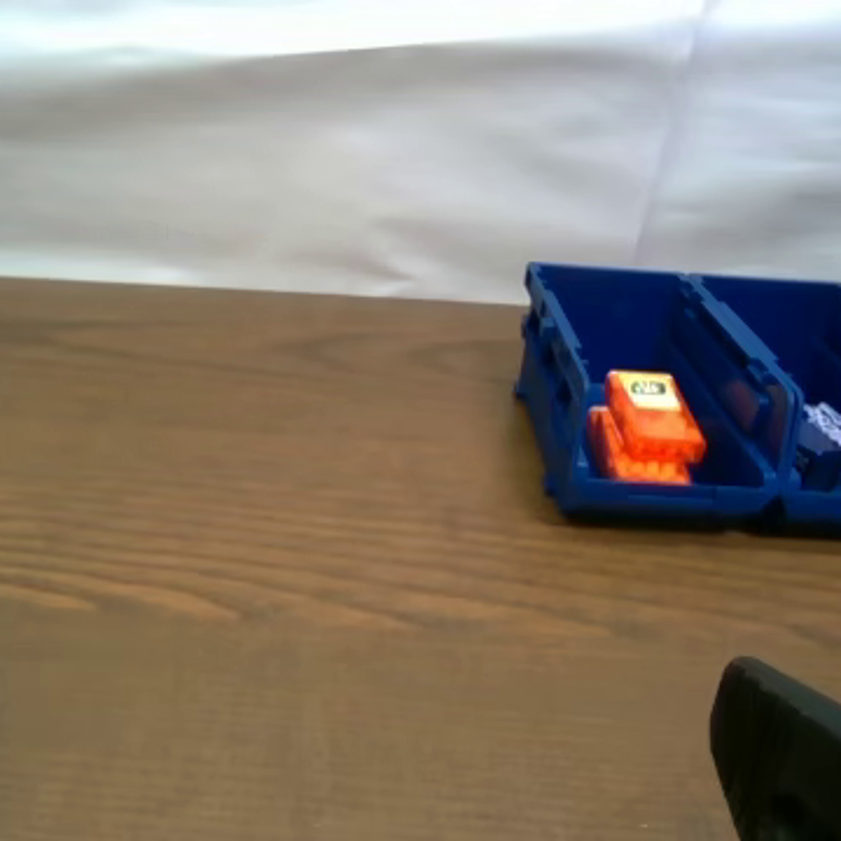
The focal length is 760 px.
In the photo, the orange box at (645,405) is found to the right of the gripper.
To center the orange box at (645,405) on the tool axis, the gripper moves 16 centimeters right and 9 centimeters down.
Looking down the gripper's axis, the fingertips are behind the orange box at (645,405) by 30 centimeters.
